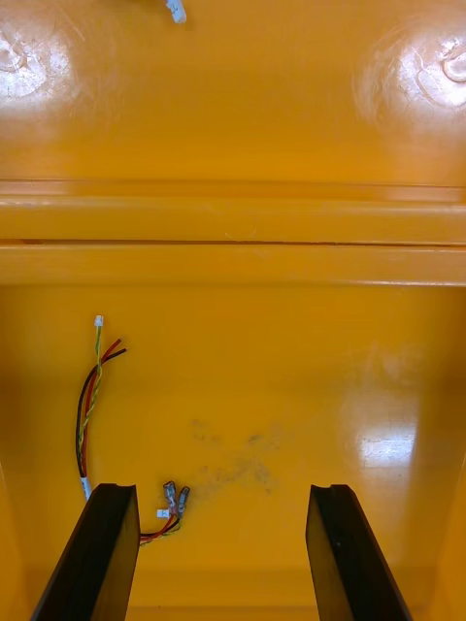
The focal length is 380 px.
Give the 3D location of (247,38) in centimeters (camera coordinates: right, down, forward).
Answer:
(1.0, -12.1, 16.8)

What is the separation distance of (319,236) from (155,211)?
58 mm

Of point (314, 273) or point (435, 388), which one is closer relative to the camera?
point (314, 273)

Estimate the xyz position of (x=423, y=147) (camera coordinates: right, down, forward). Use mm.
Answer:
(97, -80, 185)

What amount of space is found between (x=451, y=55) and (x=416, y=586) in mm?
347

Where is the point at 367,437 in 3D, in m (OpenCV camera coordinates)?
(0.090, 0.080, 0.240)

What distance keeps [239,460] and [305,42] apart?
0.229 metres

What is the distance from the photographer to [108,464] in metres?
0.242

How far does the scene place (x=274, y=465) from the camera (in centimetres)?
24.5

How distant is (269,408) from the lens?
9.09 inches

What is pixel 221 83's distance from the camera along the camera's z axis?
17.4 centimetres

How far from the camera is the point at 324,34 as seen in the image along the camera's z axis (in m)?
0.169

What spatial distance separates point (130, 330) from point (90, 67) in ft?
0.421

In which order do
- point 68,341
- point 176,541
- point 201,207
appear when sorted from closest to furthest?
point 201,207
point 68,341
point 176,541

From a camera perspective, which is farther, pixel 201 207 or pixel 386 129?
pixel 386 129

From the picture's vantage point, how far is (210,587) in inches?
11.01

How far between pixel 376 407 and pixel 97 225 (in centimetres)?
19.1

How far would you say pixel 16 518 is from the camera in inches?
10.07

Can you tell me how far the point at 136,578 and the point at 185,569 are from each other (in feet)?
0.123

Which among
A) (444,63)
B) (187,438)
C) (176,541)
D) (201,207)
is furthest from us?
(176,541)

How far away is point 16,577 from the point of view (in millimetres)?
266

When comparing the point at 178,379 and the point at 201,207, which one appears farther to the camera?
the point at 178,379

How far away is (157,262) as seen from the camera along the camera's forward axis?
13.7 cm
